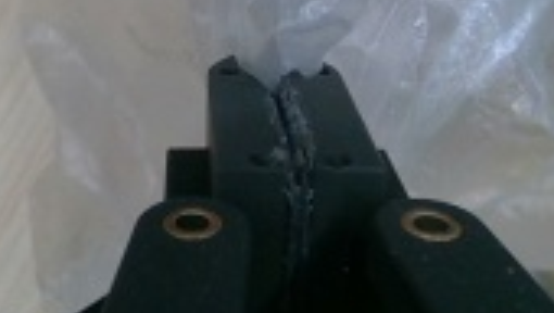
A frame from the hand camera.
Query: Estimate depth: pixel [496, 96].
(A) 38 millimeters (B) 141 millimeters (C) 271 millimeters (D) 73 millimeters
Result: B
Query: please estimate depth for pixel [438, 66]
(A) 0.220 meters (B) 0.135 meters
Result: B
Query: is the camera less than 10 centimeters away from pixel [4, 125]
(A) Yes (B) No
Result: B
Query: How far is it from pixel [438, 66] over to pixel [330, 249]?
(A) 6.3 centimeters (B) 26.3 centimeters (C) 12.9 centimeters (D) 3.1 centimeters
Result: A
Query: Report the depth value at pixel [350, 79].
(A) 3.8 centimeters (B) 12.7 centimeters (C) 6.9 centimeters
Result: B
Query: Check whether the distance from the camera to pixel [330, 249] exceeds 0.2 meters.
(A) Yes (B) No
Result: B
